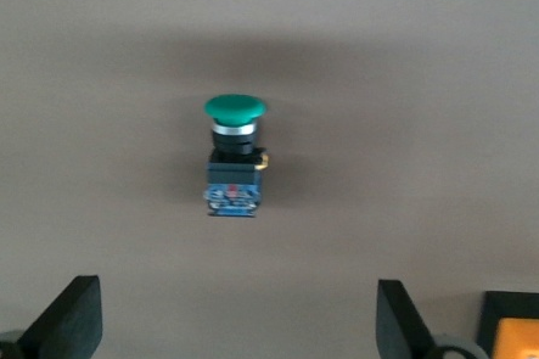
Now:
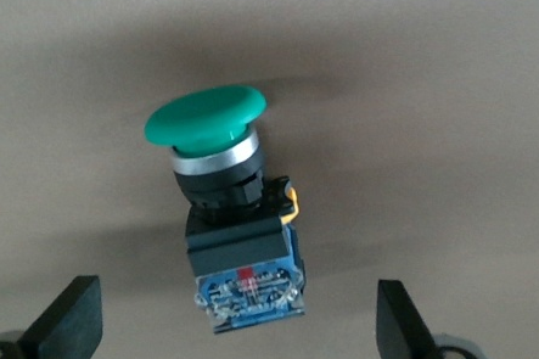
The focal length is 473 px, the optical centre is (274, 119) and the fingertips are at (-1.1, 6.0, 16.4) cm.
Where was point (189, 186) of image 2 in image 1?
[217, 139]
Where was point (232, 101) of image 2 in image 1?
[250, 105]
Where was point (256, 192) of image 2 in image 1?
[248, 150]
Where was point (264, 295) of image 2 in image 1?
[238, 201]
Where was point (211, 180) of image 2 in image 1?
[228, 138]
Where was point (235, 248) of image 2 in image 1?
[230, 174]
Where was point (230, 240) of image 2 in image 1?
[229, 169]
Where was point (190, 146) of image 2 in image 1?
[223, 120]
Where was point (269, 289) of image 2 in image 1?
[241, 199]
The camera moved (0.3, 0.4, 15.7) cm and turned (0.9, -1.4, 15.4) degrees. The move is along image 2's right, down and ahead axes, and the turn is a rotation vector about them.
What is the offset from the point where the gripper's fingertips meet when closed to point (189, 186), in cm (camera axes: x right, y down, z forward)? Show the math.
In image 1: (217, 139)
Lens distortion: small
Corrected for the turn = (217, 139) rotated by (-0.9, 1.4, -15.4) degrees = (237, 159)
Disparity in x = 237 − 189 = 48 px
Pixels from centre = 237 − 274 = -37 px
Depth = (focal length × move right − pixels from centre × move ahead) ÷ disparity = (473 × 0.3 − (-37) × 15.7) ÷ 48 = (141.9 − (-580.9)) ÷ 48 = 722.8 ÷ 48 = 15.1 cm
Right of the camera = (x − centre x) × depth ÷ focal length = (189 − 274) × 15.1 ÷ 473 = -2.7 cm
Down from the camera = (y − centre y) × depth ÷ focal length = (186 − 119) × 15.1 ÷ 473 = 2.1 cm
From the fingertips = (right, down, depth) − fingertips = (-2.7, 2.1, 15.1) − (-1.1, 6.0, 16.4) = (-1.6, -3.9, -1.3) cm
Would the fingertips close on that exact spot? no
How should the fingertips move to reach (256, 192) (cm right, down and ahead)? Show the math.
In image 1: (248, 150)
Lens distortion: small, but the shift is too small to rely on once the turn is undone
Depth by eye ≈ 14.9 cm
Right of the camera = (x − centre x) × depth ÷ focal length = (256 − 274) × 14.9 ÷ 473 = -0.6 cm
Down from the camera = (y − centre y) × depth ÷ focal length = (192 − 119) × 14.9 ÷ 473 = 2.3 cm
From the fingertips = (right, down, depth) − fingertips = (-0.6, 2.3, 14.9) − (-1.1, 6.0, 16.4) = (0.5, -3.7, -1.5) cm
Would the fingertips close on that exact spot? no
